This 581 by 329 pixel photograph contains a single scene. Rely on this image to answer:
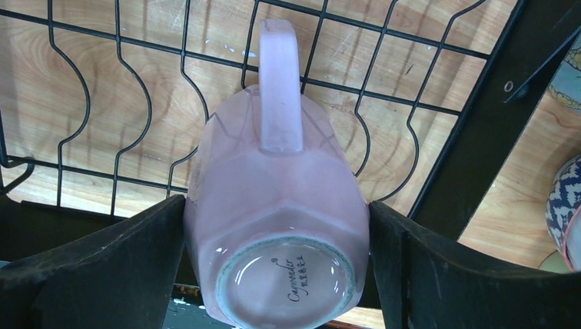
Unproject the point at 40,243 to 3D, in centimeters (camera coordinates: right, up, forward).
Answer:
(-15.5, -4.9, 20.2)

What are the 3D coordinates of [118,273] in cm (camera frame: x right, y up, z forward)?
(-4.6, -2.9, 8.7)

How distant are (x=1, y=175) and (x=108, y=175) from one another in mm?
62

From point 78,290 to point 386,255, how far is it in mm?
88

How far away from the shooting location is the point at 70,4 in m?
0.191

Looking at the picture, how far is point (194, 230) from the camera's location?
0.366ft

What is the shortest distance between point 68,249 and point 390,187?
22.1 centimetres

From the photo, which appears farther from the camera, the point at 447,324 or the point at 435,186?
the point at 435,186

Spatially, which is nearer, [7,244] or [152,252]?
[152,252]

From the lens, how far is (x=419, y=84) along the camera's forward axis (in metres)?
0.221

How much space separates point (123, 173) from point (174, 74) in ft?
0.286

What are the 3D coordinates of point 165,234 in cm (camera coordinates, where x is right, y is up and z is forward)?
(-4.5, -2.5, 11.8)

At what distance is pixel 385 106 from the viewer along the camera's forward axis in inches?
8.95

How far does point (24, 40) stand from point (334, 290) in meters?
0.230

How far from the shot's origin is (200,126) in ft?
0.751

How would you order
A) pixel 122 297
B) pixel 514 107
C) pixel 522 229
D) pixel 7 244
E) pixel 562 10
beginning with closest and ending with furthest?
pixel 122 297
pixel 562 10
pixel 514 107
pixel 7 244
pixel 522 229

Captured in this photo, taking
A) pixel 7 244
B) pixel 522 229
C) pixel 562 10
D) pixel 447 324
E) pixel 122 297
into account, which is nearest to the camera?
pixel 447 324

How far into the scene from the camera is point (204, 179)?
0.122m

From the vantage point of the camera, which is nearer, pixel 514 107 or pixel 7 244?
pixel 514 107

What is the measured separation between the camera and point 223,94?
0.219 meters

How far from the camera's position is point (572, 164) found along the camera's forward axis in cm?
22.9

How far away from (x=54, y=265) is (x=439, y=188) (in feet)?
0.693

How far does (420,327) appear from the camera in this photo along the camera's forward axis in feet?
0.272
